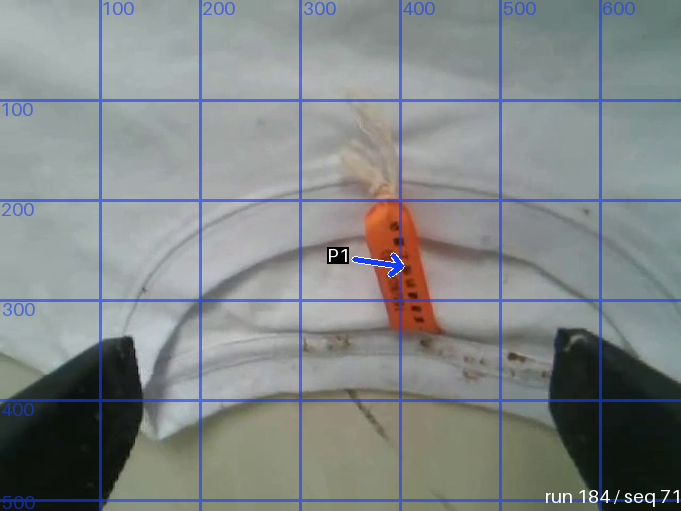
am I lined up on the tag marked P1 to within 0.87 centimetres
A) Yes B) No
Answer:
B
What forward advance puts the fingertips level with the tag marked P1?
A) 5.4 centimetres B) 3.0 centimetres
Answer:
B
